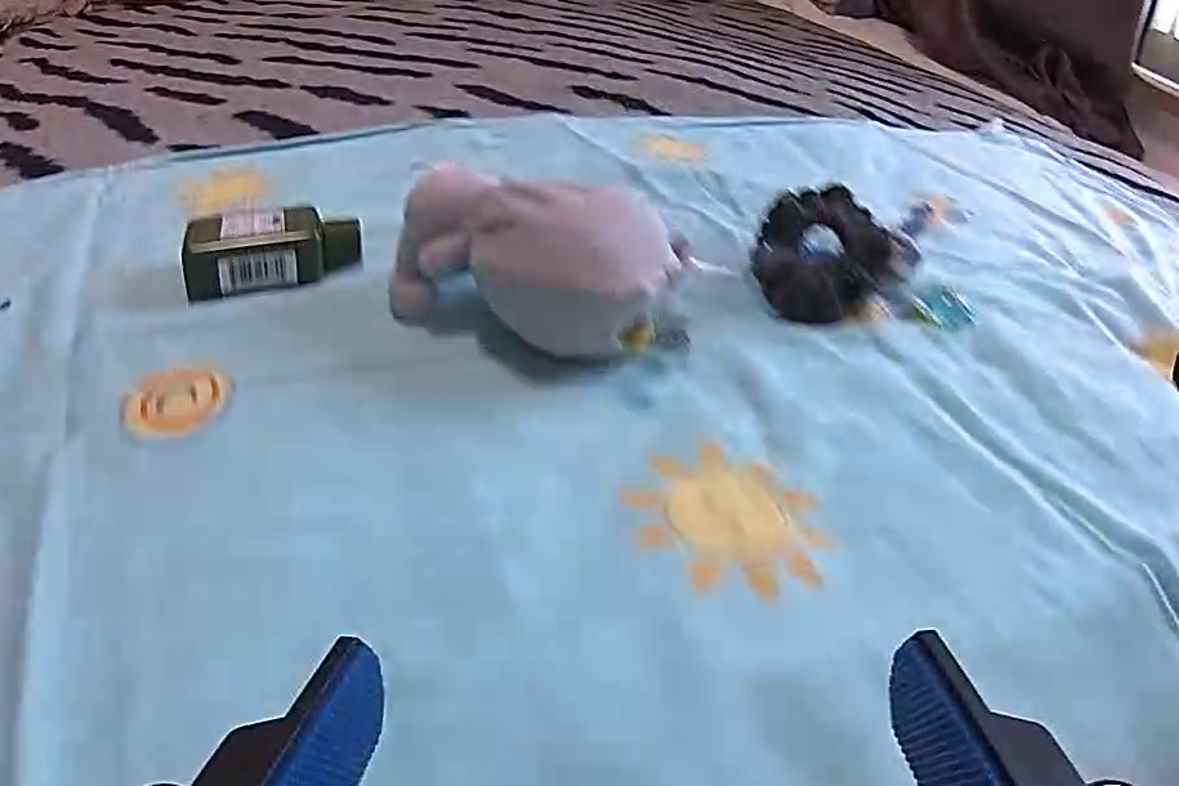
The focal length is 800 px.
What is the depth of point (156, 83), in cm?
63.3
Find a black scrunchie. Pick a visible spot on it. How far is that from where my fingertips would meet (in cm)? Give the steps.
Where the fingertips would meet: pixel (640, 646), depth ≈ 13.1 cm
Black scrunchie: pixel (821, 266), depth ≈ 33.5 cm
Ahead = object depth − fingertip depth = 33.5 − 13.1 = 20.4 cm
Right of the fingertips ≈ 7.8 cm
Down from the fingertips ≈ -11.0 cm
Total distance = √(ahead² + right² + down²) = √(20.4² + 7.8² + (-11.0)²) = 24.5 cm
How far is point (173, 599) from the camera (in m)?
0.180
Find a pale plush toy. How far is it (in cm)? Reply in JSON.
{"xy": [536, 266], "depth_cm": 26.8}
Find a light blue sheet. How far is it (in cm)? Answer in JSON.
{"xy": [641, 639], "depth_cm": 19.6}
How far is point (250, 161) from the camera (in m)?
0.437
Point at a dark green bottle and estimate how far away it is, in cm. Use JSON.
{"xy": [267, 251], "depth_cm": 30.6}
